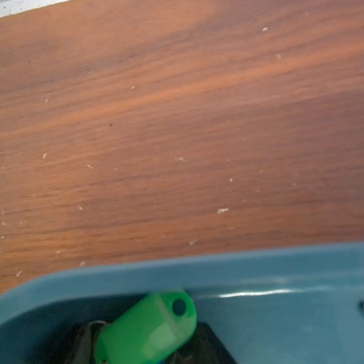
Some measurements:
What's the camera depth reading for the surface at (59, 117)?
Answer:
12.1 centimetres
Now find how far the green tag at (146, 335) is from the surface at (255, 15).
Answer:
16.4 centimetres
How far is the green tag at (146, 335) from me, looking through this camera?
Answer:
7.7 centimetres
